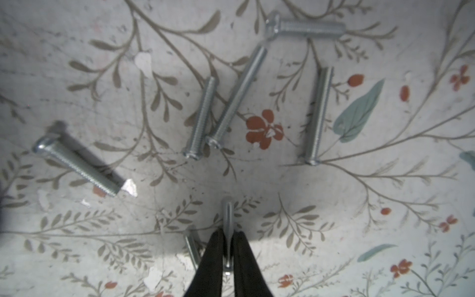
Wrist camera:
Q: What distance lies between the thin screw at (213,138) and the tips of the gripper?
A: 2.3 inches
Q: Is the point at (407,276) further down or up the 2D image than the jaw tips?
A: down
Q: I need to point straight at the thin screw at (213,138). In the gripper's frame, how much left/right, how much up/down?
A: left by 0.3 inches, up by 2.2 inches
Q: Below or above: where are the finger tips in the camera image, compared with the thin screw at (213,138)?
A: below
